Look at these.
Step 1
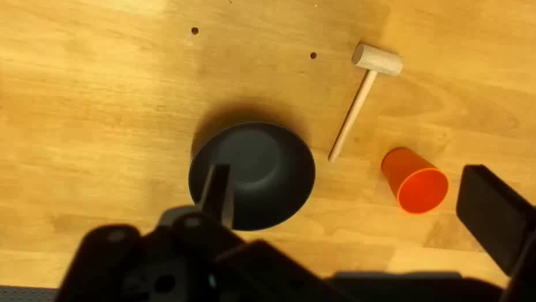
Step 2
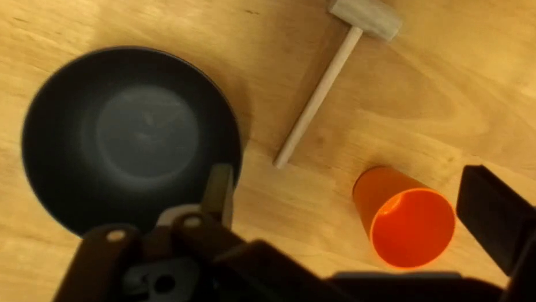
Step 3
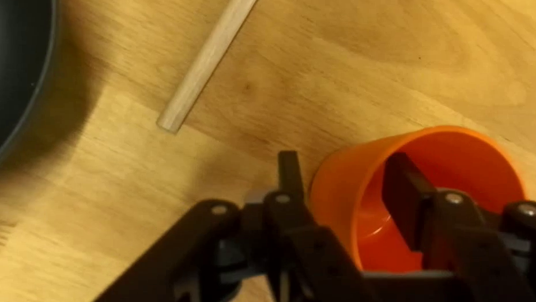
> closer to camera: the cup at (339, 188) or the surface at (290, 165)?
surface at (290, 165)
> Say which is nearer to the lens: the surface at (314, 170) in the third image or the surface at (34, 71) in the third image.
surface at (34, 71) in the third image
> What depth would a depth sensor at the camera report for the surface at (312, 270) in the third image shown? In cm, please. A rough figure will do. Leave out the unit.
9
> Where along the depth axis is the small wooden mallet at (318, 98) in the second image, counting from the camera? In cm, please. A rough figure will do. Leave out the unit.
39
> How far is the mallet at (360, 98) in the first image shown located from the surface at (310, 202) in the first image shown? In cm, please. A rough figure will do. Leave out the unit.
19
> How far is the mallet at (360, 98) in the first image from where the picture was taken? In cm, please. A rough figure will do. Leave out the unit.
59
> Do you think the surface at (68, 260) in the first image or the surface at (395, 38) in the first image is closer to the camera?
surface at (395, 38) in the first image
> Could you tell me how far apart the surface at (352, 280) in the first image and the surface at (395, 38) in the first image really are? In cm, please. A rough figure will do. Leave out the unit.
53
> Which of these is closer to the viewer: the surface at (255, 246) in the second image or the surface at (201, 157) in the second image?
surface at (255, 246) in the second image
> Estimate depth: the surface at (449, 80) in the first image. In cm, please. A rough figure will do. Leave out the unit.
61
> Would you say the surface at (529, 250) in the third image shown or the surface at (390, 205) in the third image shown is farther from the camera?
surface at (390, 205) in the third image shown
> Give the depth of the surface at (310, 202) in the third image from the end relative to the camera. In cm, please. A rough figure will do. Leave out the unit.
68
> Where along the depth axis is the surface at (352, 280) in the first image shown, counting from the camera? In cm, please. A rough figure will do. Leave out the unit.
10
